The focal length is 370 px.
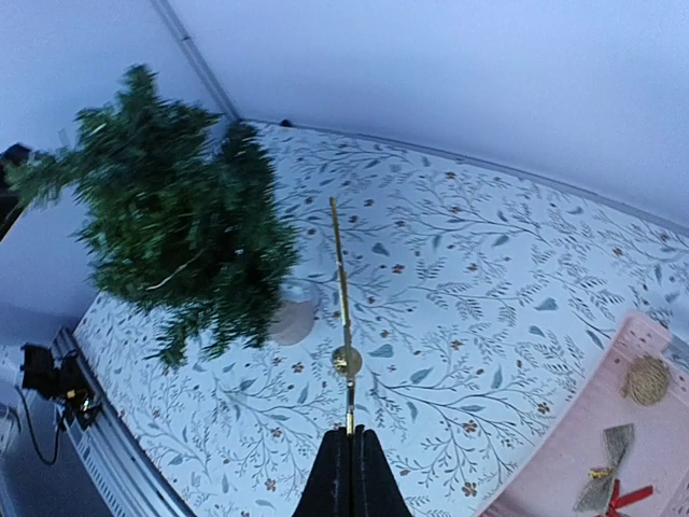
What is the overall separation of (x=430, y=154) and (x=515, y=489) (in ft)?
1.780

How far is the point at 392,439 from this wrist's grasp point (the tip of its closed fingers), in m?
0.355

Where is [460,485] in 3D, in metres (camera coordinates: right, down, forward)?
(0.129, 0.259, 0.348)

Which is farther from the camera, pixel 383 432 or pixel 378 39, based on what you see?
pixel 378 39

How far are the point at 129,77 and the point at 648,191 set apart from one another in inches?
26.18

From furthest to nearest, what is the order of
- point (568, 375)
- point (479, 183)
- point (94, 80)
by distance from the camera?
point (94, 80) → point (479, 183) → point (568, 375)

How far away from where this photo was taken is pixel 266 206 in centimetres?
32.3

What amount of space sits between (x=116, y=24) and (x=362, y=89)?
584 mm

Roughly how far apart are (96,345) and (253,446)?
467 mm

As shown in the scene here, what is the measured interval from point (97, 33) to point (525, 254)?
0.936 metres

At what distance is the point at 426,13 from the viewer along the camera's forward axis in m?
0.423

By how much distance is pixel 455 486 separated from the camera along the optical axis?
0.349 meters

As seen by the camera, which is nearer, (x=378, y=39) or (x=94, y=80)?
(x=378, y=39)

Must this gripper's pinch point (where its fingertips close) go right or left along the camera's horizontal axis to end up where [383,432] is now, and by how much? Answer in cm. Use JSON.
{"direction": "right", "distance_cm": 4.4}

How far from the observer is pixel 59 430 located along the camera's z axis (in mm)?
556

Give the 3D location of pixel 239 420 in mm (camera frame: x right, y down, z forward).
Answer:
(-152, 233, 474)

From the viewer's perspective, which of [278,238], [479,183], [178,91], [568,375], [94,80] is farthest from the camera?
[178,91]

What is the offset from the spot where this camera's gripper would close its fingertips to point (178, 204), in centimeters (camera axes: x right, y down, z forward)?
(-13.0, -9.3, 16.6)

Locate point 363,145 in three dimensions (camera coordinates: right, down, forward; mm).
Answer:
(34, -217, 698)

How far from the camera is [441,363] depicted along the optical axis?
435 mm

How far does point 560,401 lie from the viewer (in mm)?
359

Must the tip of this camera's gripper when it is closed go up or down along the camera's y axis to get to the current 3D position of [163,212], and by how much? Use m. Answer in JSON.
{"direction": "up", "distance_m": 0.086}

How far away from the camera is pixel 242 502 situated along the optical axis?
40.5 cm

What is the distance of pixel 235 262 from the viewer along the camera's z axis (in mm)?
308

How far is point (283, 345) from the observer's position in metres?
0.518

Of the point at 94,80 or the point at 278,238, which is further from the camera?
the point at 94,80

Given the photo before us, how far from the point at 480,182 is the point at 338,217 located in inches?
9.61
